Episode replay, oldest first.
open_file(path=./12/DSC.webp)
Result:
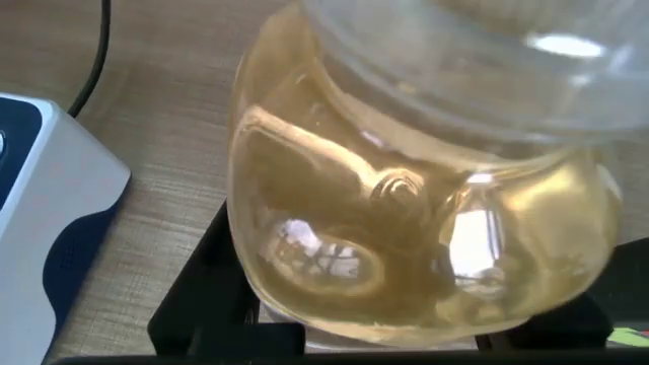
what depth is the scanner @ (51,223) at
13.6 centimeters
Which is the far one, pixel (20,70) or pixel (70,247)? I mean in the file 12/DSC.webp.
pixel (20,70)
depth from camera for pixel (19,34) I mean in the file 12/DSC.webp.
22.1 centimeters
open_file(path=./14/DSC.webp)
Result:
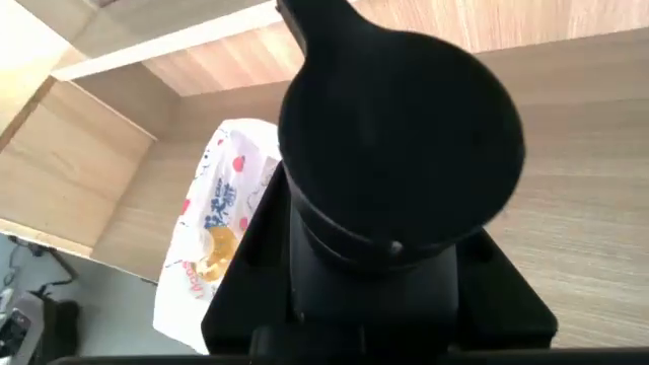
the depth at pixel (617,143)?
38.4 centimeters
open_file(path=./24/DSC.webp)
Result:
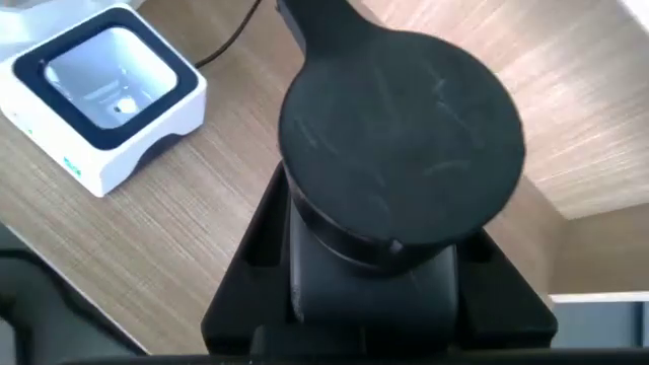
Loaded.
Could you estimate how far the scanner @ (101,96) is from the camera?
22.7 centimeters
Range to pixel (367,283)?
6.6 centimeters
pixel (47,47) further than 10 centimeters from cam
yep
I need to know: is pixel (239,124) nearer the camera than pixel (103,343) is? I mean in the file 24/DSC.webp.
yep
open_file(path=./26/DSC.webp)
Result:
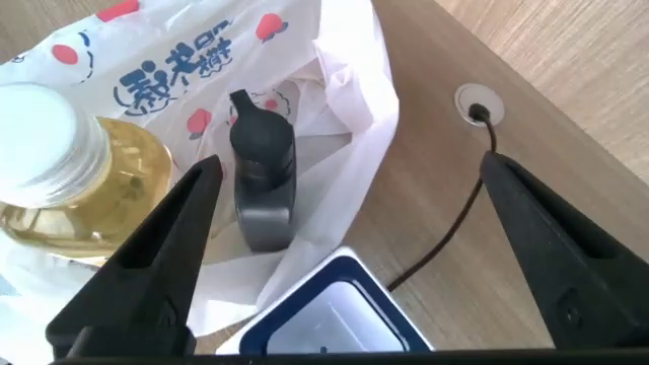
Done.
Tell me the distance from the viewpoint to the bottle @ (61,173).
11.1 centimeters
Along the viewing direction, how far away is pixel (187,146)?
28.7 centimeters
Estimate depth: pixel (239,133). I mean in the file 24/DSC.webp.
32.8 centimeters
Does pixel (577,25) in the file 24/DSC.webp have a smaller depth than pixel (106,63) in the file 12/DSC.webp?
nope
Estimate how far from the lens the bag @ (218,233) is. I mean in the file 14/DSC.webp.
40.5 centimeters
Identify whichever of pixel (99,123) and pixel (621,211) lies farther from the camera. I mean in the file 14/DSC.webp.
pixel (99,123)
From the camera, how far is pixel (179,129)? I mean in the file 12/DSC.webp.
20.7 centimeters
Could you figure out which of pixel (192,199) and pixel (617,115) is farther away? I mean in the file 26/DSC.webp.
pixel (617,115)
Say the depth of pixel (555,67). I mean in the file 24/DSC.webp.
34.2 centimeters
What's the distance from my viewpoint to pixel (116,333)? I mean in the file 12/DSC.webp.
15.4 centimeters
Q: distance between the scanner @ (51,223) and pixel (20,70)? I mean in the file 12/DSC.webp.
13.6 centimeters
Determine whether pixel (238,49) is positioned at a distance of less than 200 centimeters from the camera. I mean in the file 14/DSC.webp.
yep
